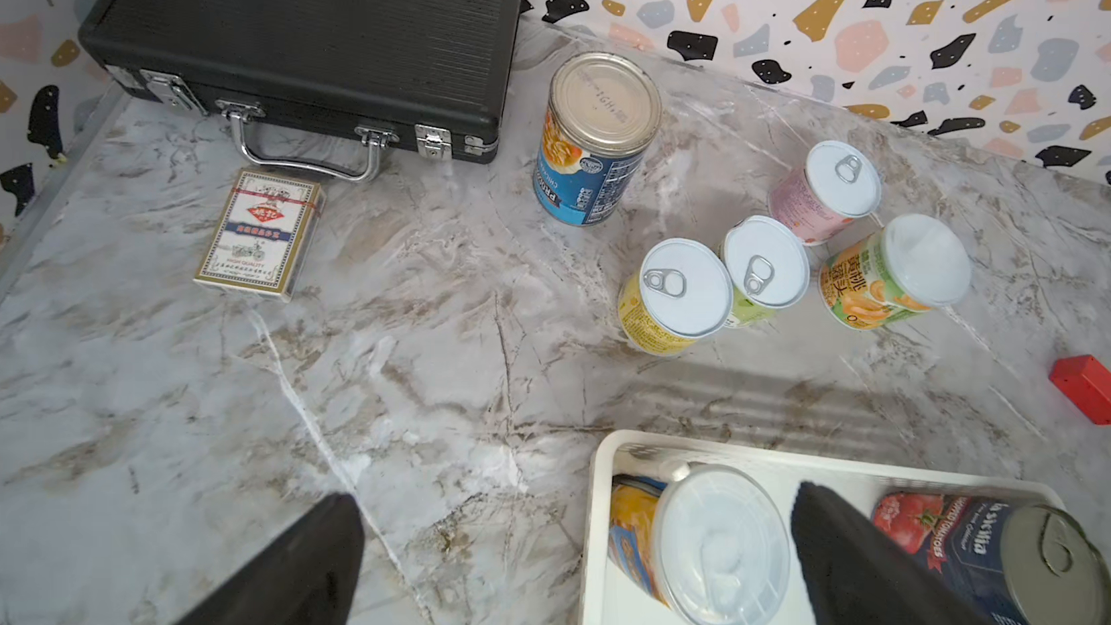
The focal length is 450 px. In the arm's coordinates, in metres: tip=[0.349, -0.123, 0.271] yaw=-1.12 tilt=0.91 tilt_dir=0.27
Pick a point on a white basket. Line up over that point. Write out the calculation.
White basket: at (623, 614)
Spot straight below the gripper: (501, 485)
Gap right in the picture ≈ 0.088 m
Gap up in the picture ≈ -0.076 m
Picture right, in the arm's axes = (cos(yaw), sin(yaw)) = (cos(-1.12), sin(-1.12)) = (0.436, -0.900)
Picture up, in the arm's axes = (-sin(yaw), cos(yaw)) = (0.900, 0.436)
Move = gap right × picture right + gap up × picture up = 0.088 × (0.436, -0.900) + (-0.076) × (0.900, 0.436) = (-0.030, -0.112) m
New position = tip + move = (0.349, -0.123) + (-0.030, -0.112) = (0.319, -0.235) m
Length of the move = √((-0.030)² + (-0.112)²) = 0.116 m
Lined up before the move (within 0.02 m)? 0.116 ≥ 0.02, so no
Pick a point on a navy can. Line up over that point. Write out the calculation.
Navy can: at (605, 102)
Spot straight below the gripper: (501, 485)
Gap right in the picture ≈ 0.053 m
Gap up in the picture ≈ 0.236 m
Picture right, in the arm's axes = (cos(yaw), sin(yaw)) = (cos(-1.12), sin(-1.12)) = (0.436, -0.900)
Picture up, in the arm's axes = (-sin(yaw), cos(yaw)) = (0.900, 0.436)
Move = gap right × picture right + gap up × picture up = 0.053 × (0.436, -0.900) + 0.236 × (0.900, 0.436) = (0.236, 0.055) m
New position = tip + move = (0.349, -0.123) + (0.236, 0.055) = (0.585, -0.068) m
Length of the move = √(0.236² + 0.055²) = 0.242 m
Lined up before the move (within 0.02 m)? 0.242 ≥ 0.02, so no
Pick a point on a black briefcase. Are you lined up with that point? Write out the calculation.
Black briefcase: at (301, 8)
Spot straight below the gripper: (501, 485)
Gap right in the picture ≈ -0.181 m
Gap up in the picture ≈ 0.326 m
Picture right, in the arm's axes = (cos(yaw), sin(yaw)) = (cos(-1.12), sin(-1.12)) = (0.436, -0.900)
Picture up, in the arm's axes = (-sin(yaw), cos(yaw)) = (0.900, 0.436)
Move = gap right × picture right + gap up × picture up = -0.181 × (0.436, -0.900) + 0.326 × (0.900, 0.436) = (0.214, 0.305) m
New position = tip + move = (0.349, -0.123) + (0.214, 0.305) = (0.563, 0.182) m
Length of the move = √(0.214² + 0.305²) = 0.373 m
Lined up (within 0.02 m)? 0.373 ≥ 0.02, so no
